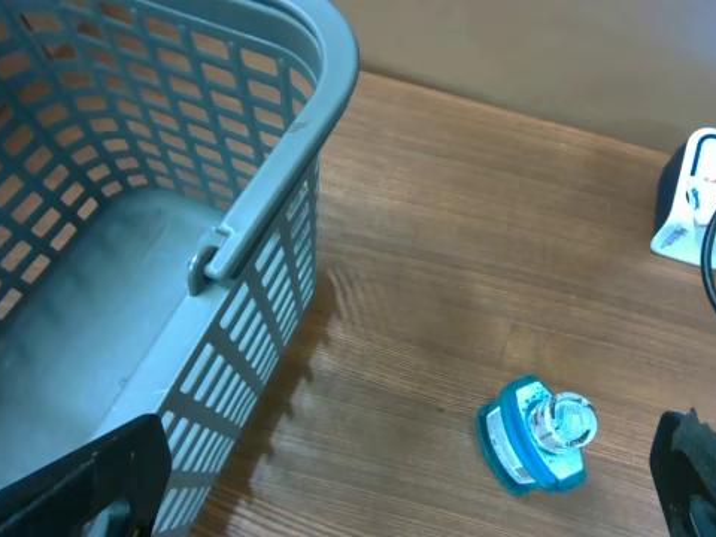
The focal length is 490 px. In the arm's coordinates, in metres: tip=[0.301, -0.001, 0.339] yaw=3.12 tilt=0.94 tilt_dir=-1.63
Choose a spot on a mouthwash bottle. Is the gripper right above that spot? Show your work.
Mouthwash bottle: at (536, 424)
Where the gripper would land: (381, 501)
Error right in the picture ≈ 0.092 m
Error up in the picture ≈ 0.040 m
Picture right, in the arm's axes = (cos(yaw), sin(yaw)) = (cos(3.12), sin(3.12)) = (-1.000, 0.022)
Picture up, in the arm's axes = (-sin(yaw), cos(yaw)) = (-0.022, -1.000)
Move = error right × picture right + error up × picture up = 0.092 × (-1.000, 0.022) + 0.040 × (-0.022, -1.000) = (-0.093, -0.038) m
Goal = tip + move = (0.301, -0.001) + (-0.093, -0.038) = (0.208, -0.039) m
Length of the move = √((-0.093)² + (-0.038)²) = 0.100 m
Lined up (within 0.02 m)? 0.100 ≥ 0.02, so no
